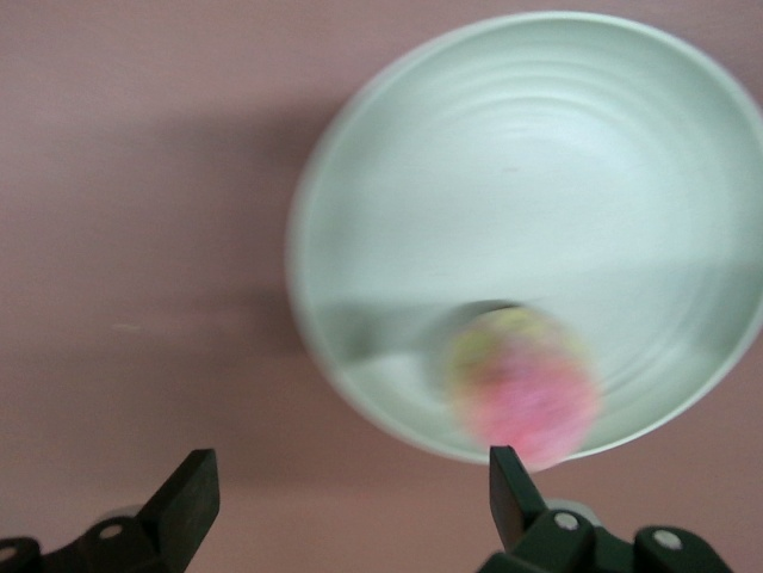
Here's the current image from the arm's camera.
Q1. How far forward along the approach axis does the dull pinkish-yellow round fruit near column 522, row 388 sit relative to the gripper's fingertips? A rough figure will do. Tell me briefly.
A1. About 5 centimeters.

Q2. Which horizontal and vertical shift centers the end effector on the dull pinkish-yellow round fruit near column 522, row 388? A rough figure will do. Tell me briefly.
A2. Move the gripper 8 centimeters right and 1 centimeter up.

